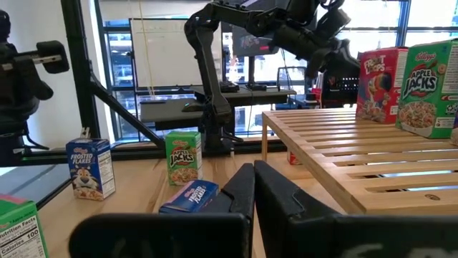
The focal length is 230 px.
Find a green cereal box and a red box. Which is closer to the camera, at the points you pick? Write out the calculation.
Green cereal box: at (183, 149), depth ≈ 52.8 cm
Red box: at (383, 61), depth ≈ 39.1 cm
Depths: 39.1 < 52.8
Closer to the camera: red box
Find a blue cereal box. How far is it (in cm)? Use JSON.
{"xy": [197, 193], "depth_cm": 27.1}
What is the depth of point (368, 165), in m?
0.23
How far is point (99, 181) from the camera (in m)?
0.48
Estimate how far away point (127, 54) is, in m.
3.11
